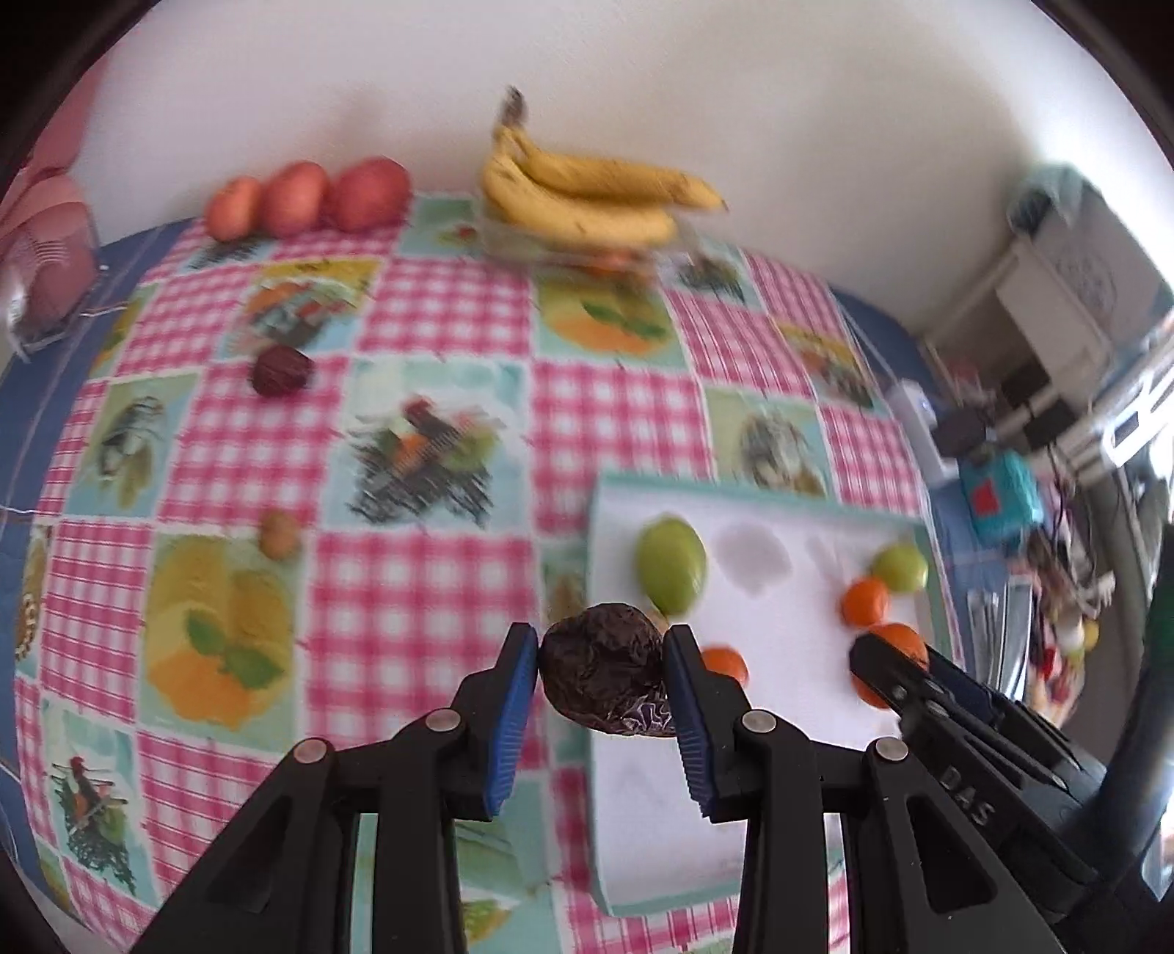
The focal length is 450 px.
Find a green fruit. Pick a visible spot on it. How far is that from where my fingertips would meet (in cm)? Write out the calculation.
Where the fingertips would meet: at (593, 633), depth ~ 13.1 cm
Green fruit: at (670, 565), depth ~ 22.4 cm
Ahead = object depth - fingertip depth = 22.4 - 13.1 = 9.3 cm
Right of the fingertips ~ 3.8 cm
Down from the fingertips ~ -1.0 cm
Distance = sqrt(ahead**2 + right**2 + down**2) = sqrt(9.3**2 + 3.8**2 + (-1.0)**2) = 10.1 cm
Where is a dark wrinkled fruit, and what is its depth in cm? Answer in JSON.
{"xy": [604, 674], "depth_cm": 10.7}
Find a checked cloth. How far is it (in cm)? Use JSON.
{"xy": [439, 309], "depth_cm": 29.0}
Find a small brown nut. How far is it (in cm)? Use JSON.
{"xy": [279, 533], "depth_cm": 18.7}
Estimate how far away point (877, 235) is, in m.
0.422
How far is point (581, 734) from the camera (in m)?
0.210
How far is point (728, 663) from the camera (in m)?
0.213
